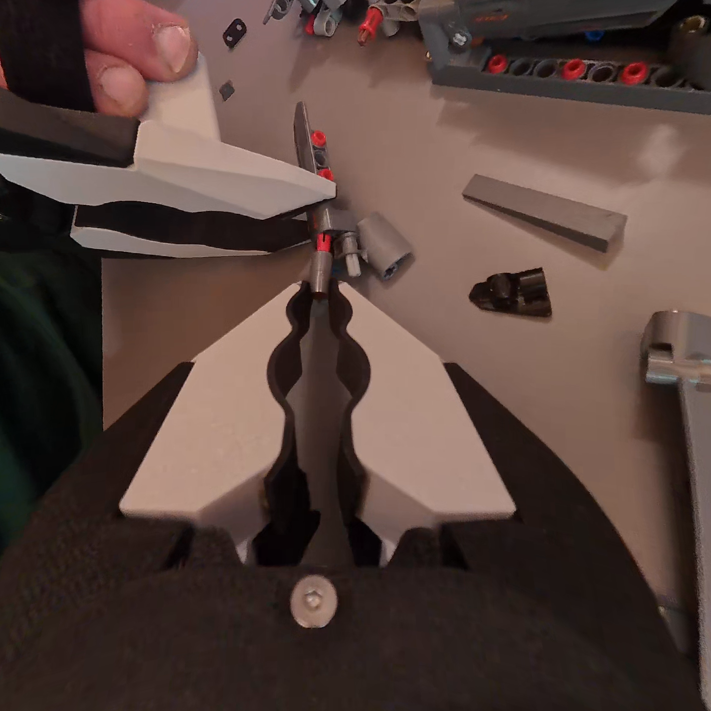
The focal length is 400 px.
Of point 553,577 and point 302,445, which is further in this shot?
point 302,445

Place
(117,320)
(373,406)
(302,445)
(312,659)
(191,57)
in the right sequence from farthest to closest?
1. (117,320)
2. (302,445)
3. (191,57)
4. (373,406)
5. (312,659)

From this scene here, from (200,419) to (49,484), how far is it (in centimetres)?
20.8

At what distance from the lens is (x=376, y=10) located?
0.488 ft

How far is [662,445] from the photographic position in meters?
0.109

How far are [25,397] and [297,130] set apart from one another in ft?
0.689

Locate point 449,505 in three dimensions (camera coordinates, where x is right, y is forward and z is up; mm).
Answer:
(15, 68, -24)

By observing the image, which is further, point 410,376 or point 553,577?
point 410,376

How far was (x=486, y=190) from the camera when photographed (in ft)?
0.442

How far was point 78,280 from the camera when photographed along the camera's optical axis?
0.285 meters

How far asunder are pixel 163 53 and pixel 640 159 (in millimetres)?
145

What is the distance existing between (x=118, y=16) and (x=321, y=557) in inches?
7.23

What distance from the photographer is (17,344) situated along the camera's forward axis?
22.2cm

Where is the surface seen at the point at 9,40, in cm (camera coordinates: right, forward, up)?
(-9.1, 9.1, 8.3)

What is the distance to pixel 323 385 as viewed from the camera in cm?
15.8

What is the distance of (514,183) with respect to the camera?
0.134 metres

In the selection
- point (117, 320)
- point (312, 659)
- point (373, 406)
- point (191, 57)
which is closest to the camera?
point (312, 659)

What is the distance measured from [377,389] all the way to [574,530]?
1.59 inches

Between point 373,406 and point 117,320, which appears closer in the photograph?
point 373,406

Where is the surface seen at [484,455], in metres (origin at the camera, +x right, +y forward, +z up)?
(0.023, 0.077, -0.018)

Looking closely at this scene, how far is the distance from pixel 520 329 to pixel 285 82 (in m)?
0.171

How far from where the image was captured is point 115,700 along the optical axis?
43 millimetres

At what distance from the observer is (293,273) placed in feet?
0.566
